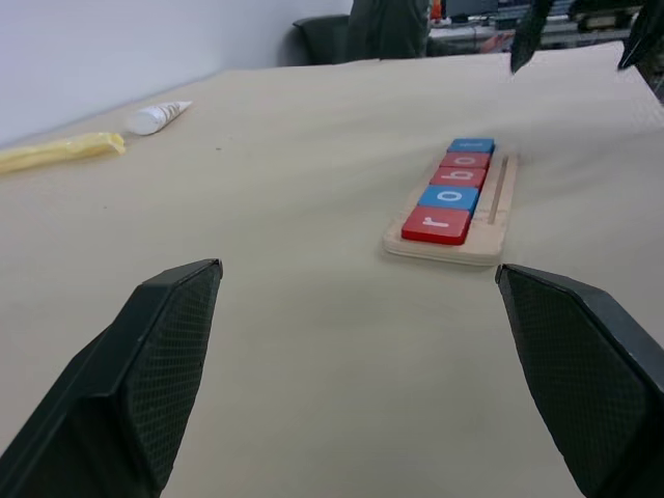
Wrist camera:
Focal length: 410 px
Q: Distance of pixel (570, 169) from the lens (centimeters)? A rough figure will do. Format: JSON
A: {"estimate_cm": 28}
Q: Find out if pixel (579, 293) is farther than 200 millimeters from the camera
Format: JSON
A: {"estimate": false}
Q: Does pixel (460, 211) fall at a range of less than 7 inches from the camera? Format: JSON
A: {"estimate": false}
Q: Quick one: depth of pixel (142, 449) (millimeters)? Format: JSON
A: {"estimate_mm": 61}
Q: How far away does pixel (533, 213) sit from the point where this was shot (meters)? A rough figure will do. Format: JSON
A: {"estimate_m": 0.24}
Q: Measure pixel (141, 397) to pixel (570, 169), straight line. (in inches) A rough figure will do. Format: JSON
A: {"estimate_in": 12}
